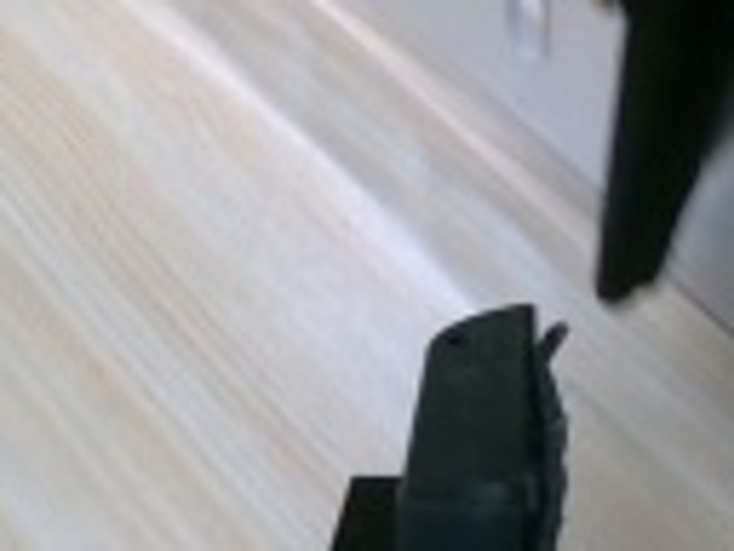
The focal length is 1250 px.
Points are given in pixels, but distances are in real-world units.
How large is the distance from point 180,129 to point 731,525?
5.28 inches

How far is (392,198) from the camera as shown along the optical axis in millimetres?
247

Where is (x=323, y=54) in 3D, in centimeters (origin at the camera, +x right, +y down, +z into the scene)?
(-0.8, -4.6, 27.0)

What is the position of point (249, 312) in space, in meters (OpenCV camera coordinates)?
(-0.020, 0.007, 0.234)

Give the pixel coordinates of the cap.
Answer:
(656, 163)

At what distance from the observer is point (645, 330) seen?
22.6 cm

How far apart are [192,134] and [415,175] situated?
46mm

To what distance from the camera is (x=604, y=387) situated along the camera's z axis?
0.722 feet

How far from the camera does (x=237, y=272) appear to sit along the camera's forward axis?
0.786 feet

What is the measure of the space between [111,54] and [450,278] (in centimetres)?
9.1

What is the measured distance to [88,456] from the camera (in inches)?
8.66

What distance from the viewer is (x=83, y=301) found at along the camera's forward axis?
0.238m

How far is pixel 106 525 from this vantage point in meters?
0.212

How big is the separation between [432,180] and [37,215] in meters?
0.076

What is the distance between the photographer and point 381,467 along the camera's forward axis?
21.4 cm
